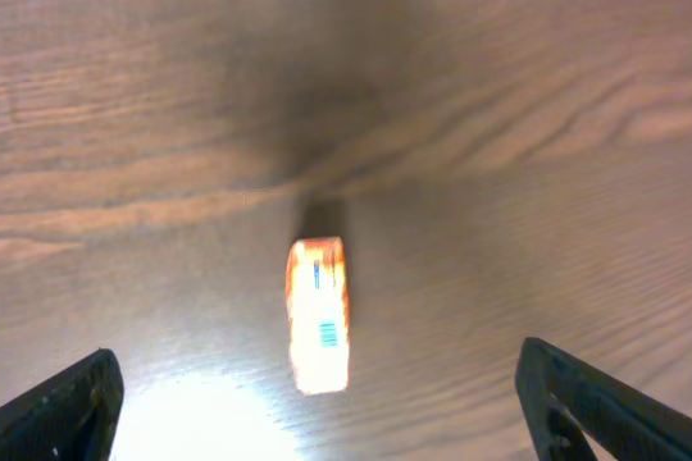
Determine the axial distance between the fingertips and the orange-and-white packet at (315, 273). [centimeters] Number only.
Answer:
10.9
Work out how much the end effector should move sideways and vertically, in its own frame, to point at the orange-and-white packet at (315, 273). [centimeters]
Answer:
right by 0.2, down by 3.6
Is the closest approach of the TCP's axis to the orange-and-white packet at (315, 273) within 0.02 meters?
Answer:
no
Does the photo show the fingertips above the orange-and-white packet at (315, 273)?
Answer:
no
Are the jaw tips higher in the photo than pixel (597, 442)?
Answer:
yes
